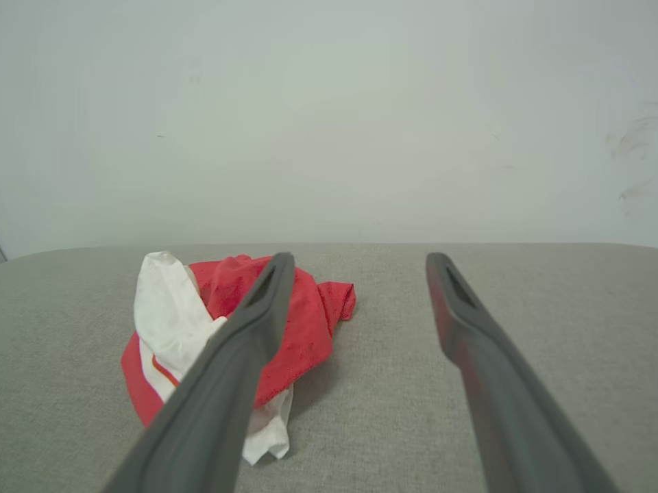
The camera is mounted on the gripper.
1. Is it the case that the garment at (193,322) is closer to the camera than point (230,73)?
Yes.
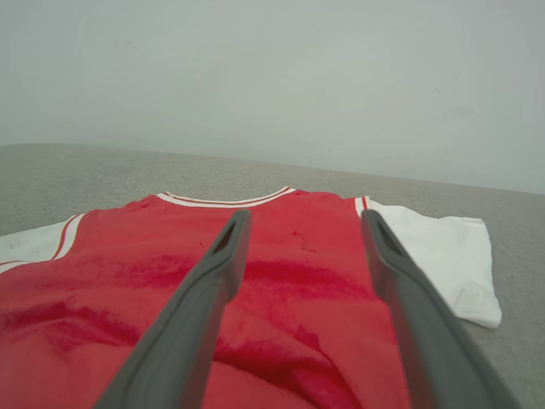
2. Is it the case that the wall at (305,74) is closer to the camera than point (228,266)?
No.
